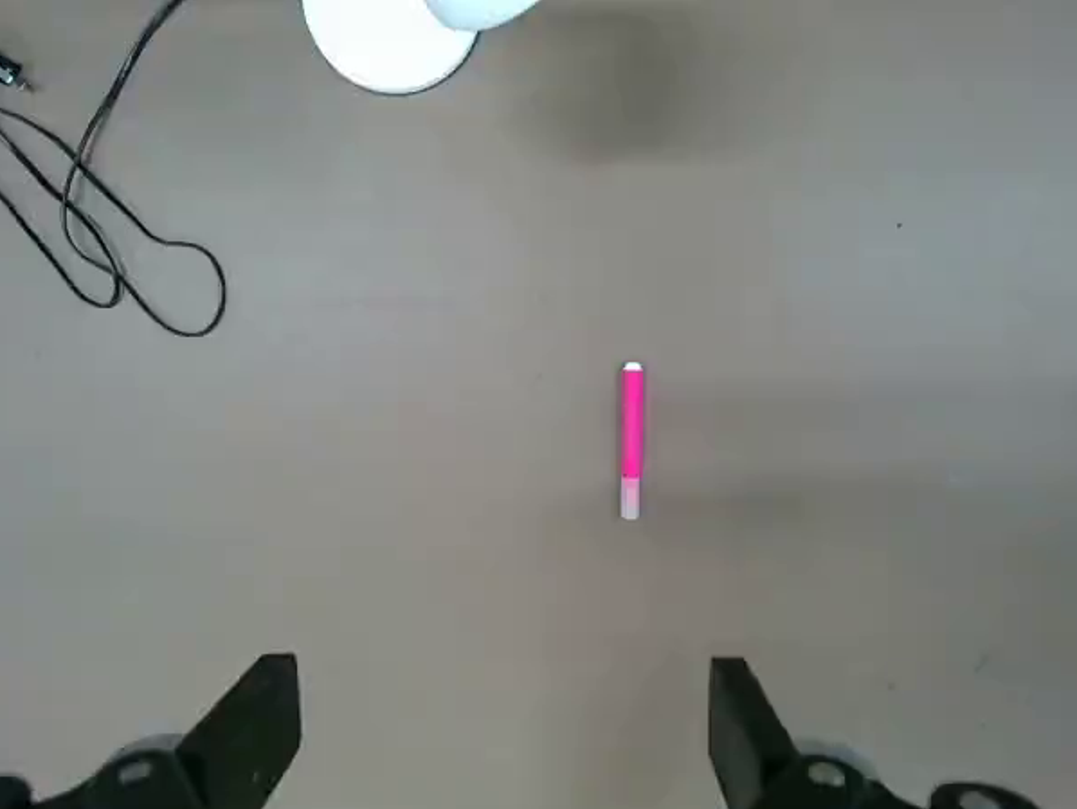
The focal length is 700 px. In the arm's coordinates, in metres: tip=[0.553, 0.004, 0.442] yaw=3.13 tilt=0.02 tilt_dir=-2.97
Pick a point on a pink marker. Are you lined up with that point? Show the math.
Pink marker: at (633, 372)
Where the gripper would land: (536, 435)
Error right in the picture ≈ 0.080 m
Error up in the picture ≈ 0.054 m
Picture right, in the arm's axes = (cos(yaw), sin(yaw)) = (cos(3.13), sin(3.13)) = (-1.000, 0.012)
Picture up, in the arm's axes = (-sin(yaw), cos(yaw)) = (-0.012, -1.000)
Move = error right × picture right + error up × picture up = 0.080 × (-1.000, 0.012) + 0.054 × (-0.012, -1.000) = (-0.081, -0.053) m
Goal = tip + move = (0.553, 0.004) + (-0.081, -0.053) = (0.472, -0.049) m
Length of the move = √((-0.081)² + (-0.053)²) = 0.097 m
Lined up (within 0.02 m)? 0.097 ≥ 0.02, so no
